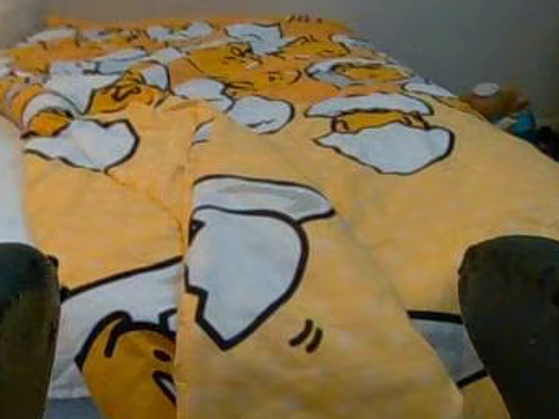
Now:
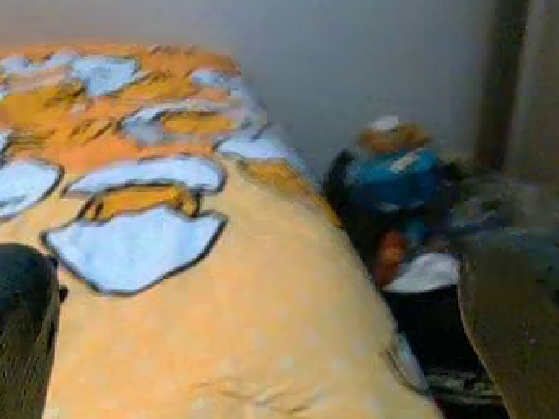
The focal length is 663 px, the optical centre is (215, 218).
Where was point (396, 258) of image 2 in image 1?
hidden
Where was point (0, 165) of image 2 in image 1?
[232, 100]
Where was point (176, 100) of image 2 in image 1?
[337, 57]
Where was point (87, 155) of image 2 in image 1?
[300, 93]
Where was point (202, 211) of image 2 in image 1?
[430, 125]
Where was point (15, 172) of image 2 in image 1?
[249, 104]
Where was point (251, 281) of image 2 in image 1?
[499, 164]
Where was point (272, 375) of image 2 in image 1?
[550, 211]
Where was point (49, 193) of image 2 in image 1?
[293, 116]
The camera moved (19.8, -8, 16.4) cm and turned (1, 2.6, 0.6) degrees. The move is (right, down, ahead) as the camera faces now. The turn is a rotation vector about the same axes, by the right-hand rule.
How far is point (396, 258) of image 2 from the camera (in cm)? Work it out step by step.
In image 1: hidden, so can't triangulate
Estimated depth ≈ 114.3 cm
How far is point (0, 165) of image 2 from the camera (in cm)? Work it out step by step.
In image 1: (232, 100)
Lens distortion: small
Corrected for the turn = (232, 100) rotated by (-1, -2.6, -0.6) degrees = (201, 112)
Disparity in x = 201 - 0 = 201 px
Pixels from centre = 201 - 215 = -14 px
Depth = (focal length × move right - pixels from centre × move ahead) / disparity = (663 × 19.8 - (-14) × 16.4) / 201 = (13127.4 - (-229.6)) / 201 = 13357 / 201 = 66.5 cm
